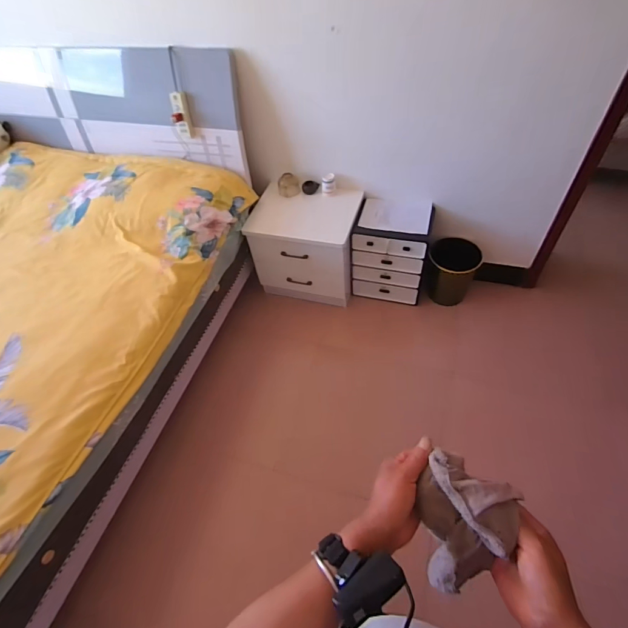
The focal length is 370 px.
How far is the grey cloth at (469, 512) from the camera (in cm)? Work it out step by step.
Edges: (449, 452), (450, 594)
Physical size ~ 16.6 cm
Size in the image = sqrt((450 - 449)**2 + (594 - 452)**2) = 142 px
Distance = focal length * physical size / size in the image = 370 * 16.6 / 142 = 43.3 cm
